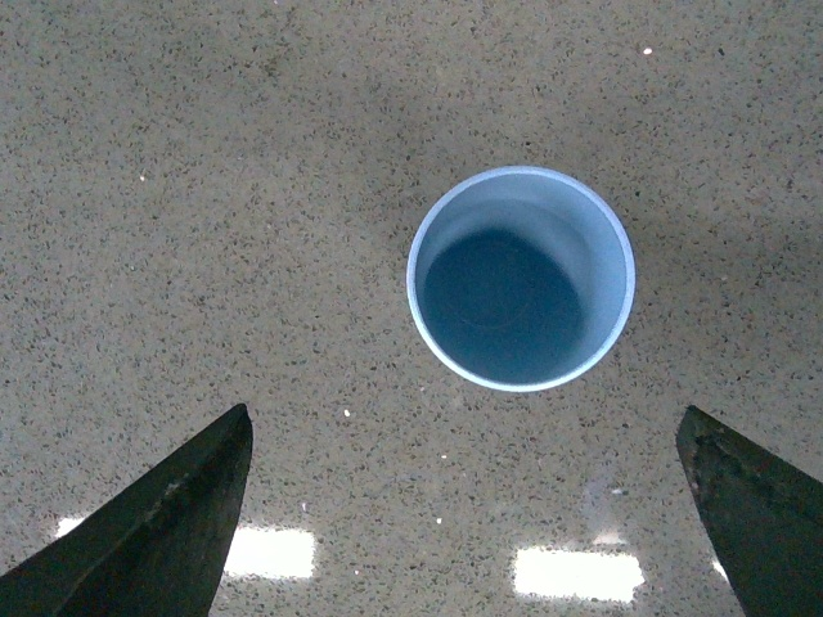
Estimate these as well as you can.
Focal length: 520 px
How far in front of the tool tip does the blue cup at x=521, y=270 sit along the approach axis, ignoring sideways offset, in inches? Around 7 inches
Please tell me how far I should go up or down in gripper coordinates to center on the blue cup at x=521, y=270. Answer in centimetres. Down: 5 centimetres
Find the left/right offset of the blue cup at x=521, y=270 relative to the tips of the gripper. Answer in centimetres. Right: 5 centimetres
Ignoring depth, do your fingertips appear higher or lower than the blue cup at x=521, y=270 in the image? Lower
